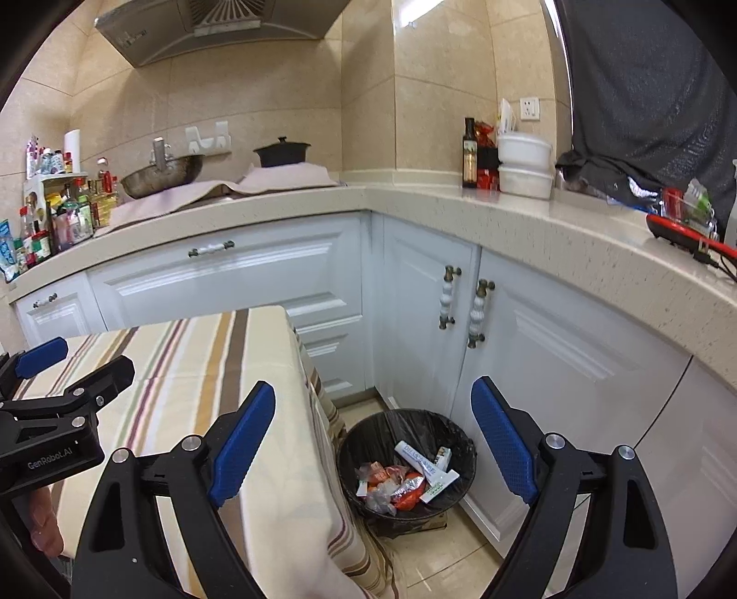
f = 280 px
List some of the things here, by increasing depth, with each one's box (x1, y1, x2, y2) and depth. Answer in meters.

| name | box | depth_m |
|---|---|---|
| striped tablecloth | [17, 306, 404, 599] | 0.191 |
| red plastic wrapper | [392, 472, 427, 511] | 0.449 |
| white tube | [395, 441, 445, 485] | 0.487 |
| red plastic wrapper | [385, 465, 410, 485] | 0.505 |
| red plastic wrapper | [357, 462, 389, 485] | 0.510 |
| black trash can | [337, 409, 476, 537] | 0.580 |
| white plastic container | [497, 132, 552, 173] | 0.635 |
| white plastic container | [499, 165, 554, 200] | 0.666 |
| red plastic wrapper | [474, 121, 494, 147] | 0.715 |
| pink cloth | [95, 163, 339, 236] | 0.744 |
| dark glass bottle | [462, 117, 478, 188] | 0.744 |
| black cooking pot | [254, 136, 310, 168] | 0.778 |

